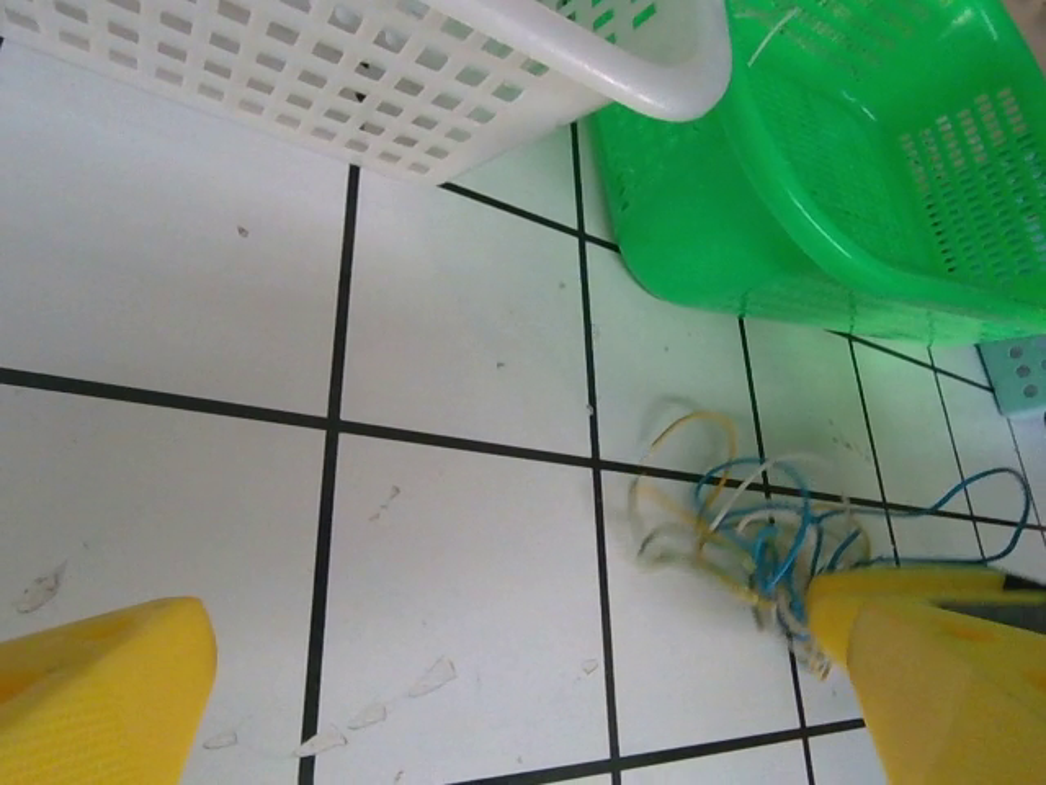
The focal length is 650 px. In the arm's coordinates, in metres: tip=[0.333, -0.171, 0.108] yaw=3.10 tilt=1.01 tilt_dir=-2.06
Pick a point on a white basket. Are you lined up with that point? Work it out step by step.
White basket: at (409, 89)
Spot straight below the gripper: (313, 647)
Offset right in the image ≈ -0.013 m (measured parallel to the ground, though from here the point appears right of the landing spot)
Offset up in the image ≈ 0.136 m
Image right, in the arm's axes = (cos(yaw), sin(yaw)) = (cos(3.10), sin(3.10)) = (-0.999, 0.042)
Image up, in the arm's axes = (-sin(yaw), cos(yaw)) = (-0.042, -0.999)
Move = offset right · image right + offset up · image up = -0.013 · (-0.999, 0.042) + 0.136 · (-0.042, -0.999) = (0.007, -0.136) m
New position = tip + move = (0.333, -0.171) + (0.007, -0.136) = (0.340, -0.307) m
Length of the move = √(0.007² + (-0.136)²) = 0.136 m
Lined up (within 0.02 m)? 0.136 ≥ 0.02, so no
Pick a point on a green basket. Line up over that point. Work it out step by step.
Green basket: at (858, 192)
Spot straight below the gripper: (313, 647)
Offset right in the image ≈ 0.326 m
Offset up in the image ≈ 0.295 m
Image right, in the arm's axes = (cos(yaw), sin(yaw)) = (cos(3.10), sin(3.10)) = (-0.999, 0.042)
Image up, in the arm's axes = (-sin(yaw), cos(yaw)) = (-0.042, -0.999)
Move = offset right · image right + offset up · image up = 0.326 · (-0.999, 0.042) + 0.295 · (-0.042, -0.999) = (-0.338, -0.281) m
New position = tip + move = (0.333, -0.171) + (-0.338, -0.281) = (-0.005, -0.452) m
Length of the move = √((-0.338)² + (-0.281)²) = 0.440 m
Lined up before moving (within 0.02 m)? 0.440 ≥ 0.02, so no
